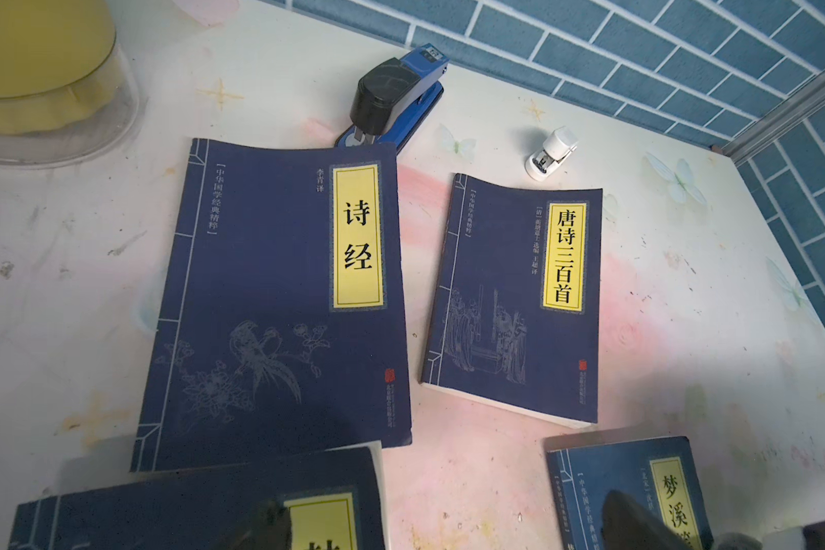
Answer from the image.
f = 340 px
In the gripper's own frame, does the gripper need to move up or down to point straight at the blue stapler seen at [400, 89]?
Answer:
up
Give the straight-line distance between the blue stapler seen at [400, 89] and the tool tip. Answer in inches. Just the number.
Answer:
9.4
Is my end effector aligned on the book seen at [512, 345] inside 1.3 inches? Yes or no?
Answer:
No.
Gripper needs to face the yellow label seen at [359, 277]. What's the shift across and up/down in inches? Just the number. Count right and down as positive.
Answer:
-2.1, -0.3
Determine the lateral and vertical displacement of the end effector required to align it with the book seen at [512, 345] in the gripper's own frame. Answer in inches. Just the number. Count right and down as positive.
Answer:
1.9, 2.0
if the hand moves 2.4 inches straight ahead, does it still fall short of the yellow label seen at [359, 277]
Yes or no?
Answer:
Yes.
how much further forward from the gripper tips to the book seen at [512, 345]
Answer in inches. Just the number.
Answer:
6.0
